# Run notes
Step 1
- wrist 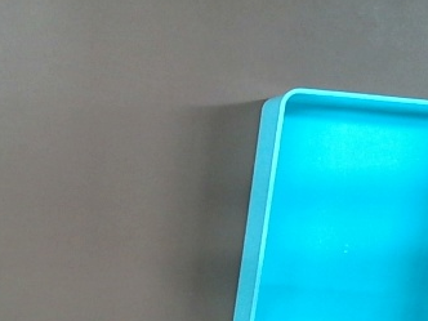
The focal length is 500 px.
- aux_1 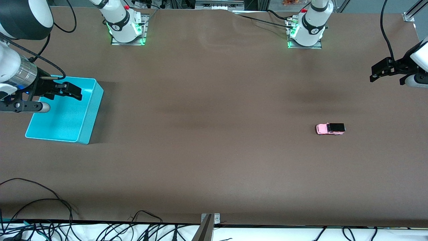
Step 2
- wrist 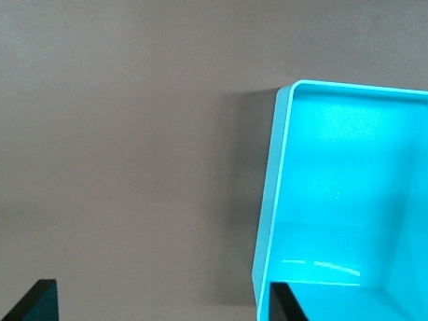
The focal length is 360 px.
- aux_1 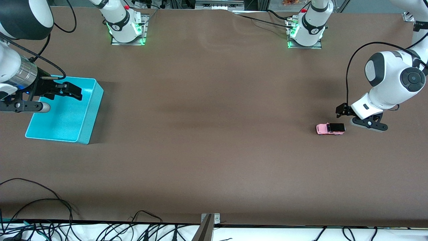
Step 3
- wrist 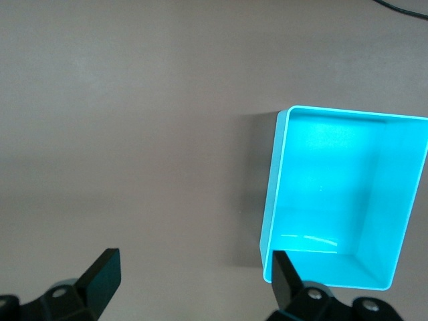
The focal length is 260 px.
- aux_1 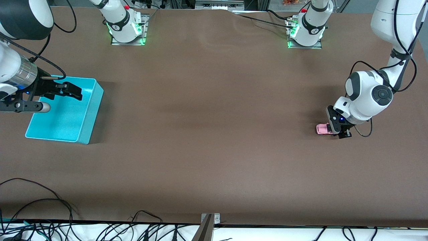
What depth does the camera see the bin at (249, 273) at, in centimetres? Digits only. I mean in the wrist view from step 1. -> 48.1
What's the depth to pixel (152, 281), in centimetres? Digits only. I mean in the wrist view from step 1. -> 53.8
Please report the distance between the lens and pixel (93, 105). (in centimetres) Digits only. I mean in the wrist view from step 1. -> 50.3
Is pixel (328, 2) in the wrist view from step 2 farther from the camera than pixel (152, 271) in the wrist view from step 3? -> no
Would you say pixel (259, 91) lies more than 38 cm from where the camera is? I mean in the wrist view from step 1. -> yes
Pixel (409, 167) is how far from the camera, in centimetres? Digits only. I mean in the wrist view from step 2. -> 55.5
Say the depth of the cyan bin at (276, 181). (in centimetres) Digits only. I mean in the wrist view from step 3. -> 44.6
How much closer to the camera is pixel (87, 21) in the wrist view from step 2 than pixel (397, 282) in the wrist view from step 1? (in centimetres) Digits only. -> 10.0
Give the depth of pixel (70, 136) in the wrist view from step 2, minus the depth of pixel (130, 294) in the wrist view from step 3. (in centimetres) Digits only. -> -8.6
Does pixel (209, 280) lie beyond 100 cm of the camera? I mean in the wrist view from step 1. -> no
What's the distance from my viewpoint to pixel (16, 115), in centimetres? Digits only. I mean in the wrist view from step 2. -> 49.7
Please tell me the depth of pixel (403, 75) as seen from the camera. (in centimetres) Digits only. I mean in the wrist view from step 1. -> 54.7
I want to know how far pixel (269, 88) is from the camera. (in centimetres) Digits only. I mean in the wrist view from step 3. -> 50.1
